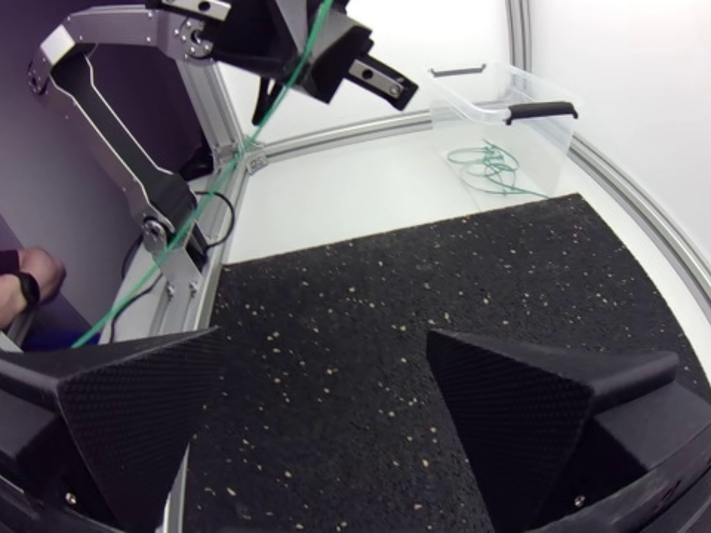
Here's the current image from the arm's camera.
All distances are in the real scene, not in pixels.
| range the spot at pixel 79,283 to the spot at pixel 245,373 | 138.0 centimeters |
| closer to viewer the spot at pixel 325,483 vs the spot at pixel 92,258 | the spot at pixel 325,483 |
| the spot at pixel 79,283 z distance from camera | 115.0 centimeters |
